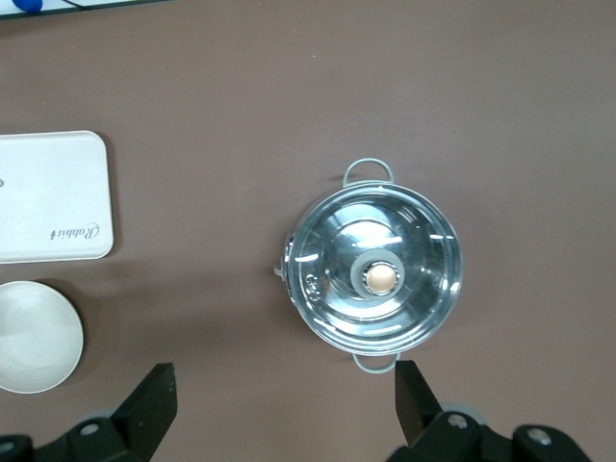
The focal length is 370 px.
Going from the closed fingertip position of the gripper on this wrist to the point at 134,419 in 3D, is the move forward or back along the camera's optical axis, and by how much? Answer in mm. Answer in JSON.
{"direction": "back", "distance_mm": 49}

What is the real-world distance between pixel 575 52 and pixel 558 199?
246 millimetres

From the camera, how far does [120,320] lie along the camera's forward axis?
66.1 centimetres

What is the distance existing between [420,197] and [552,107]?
0.33 m

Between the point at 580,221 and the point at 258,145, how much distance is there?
0.57 m

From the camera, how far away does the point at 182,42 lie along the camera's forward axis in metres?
0.62

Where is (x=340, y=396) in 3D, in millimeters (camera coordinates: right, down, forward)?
(54, 294, 666)

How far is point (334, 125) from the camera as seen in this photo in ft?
2.07

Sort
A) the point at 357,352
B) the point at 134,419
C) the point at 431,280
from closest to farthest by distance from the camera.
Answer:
the point at 134,419, the point at 357,352, the point at 431,280

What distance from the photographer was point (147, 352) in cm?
66.5

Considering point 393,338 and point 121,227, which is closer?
point 393,338

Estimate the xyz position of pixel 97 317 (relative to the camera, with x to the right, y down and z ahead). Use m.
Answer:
(-0.380, 0.151, 0.661)

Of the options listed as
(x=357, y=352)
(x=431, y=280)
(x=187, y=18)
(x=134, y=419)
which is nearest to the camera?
(x=134, y=419)

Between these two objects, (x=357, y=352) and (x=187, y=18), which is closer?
(x=357, y=352)

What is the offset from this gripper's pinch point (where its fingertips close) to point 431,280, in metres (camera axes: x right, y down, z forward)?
(0.191, 0.012, 0.389)

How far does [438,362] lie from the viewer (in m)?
0.66

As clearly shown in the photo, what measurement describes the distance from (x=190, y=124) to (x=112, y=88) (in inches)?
5.79

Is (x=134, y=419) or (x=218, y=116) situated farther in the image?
(x=218, y=116)

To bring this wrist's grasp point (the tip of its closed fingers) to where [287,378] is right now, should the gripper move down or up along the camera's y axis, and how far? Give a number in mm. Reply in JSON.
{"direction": "down", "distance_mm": 202}

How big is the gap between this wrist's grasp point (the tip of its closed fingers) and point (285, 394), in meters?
0.56

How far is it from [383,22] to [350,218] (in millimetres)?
333

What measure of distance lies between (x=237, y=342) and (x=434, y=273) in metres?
0.36

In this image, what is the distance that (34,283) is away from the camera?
0.65m

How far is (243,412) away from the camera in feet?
2.20

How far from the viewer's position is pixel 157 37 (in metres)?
0.62

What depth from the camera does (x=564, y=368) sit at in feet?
2.16

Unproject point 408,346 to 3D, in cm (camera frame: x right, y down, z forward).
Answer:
(13.8, 16.0, 52.3)
